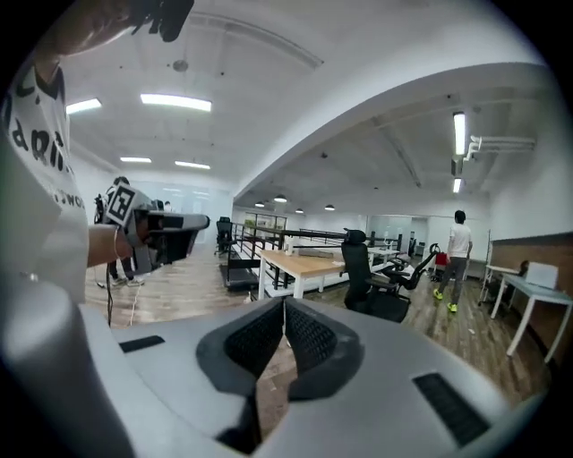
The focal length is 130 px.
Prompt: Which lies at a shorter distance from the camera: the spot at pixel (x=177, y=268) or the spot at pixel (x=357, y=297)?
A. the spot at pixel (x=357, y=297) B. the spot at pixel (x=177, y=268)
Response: A. the spot at pixel (x=357, y=297)

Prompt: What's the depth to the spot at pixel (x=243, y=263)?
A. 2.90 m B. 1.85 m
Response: B. 1.85 m

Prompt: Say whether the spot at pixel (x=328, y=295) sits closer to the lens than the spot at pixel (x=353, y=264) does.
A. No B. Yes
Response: A. No

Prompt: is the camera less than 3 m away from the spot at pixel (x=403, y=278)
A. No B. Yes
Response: B. Yes

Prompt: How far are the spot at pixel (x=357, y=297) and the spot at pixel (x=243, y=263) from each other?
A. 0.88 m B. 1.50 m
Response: B. 1.50 m

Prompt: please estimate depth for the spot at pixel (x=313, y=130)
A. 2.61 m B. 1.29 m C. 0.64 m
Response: B. 1.29 m

